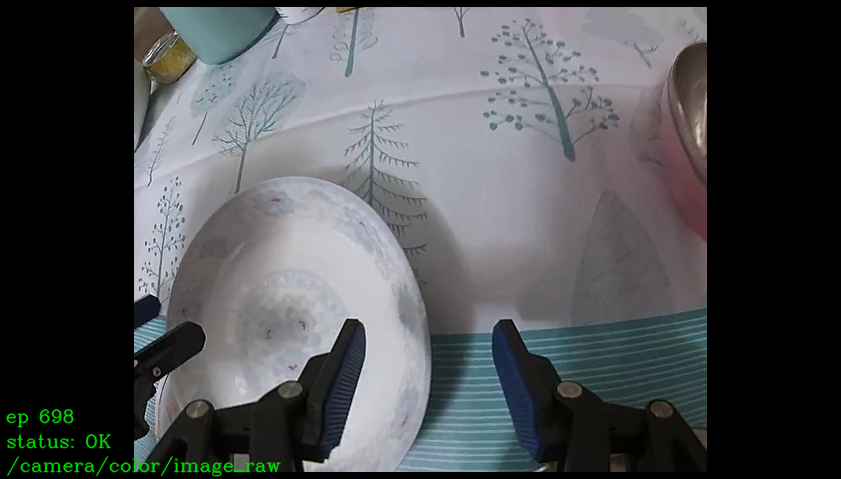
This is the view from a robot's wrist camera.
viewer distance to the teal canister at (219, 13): 22.5 cm
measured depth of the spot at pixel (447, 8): 22.2 cm
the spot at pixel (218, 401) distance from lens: 16.3 cm
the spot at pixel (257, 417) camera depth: 6.4 cm
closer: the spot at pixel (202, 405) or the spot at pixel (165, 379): The spot at pixel (202, 405)
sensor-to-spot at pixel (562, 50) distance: 18.5 cm
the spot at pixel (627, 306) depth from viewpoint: 13.5 cm
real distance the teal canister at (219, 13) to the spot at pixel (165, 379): 34.8 cm
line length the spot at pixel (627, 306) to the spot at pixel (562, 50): 17.3 cm
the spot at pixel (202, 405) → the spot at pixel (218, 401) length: 13.4 cm
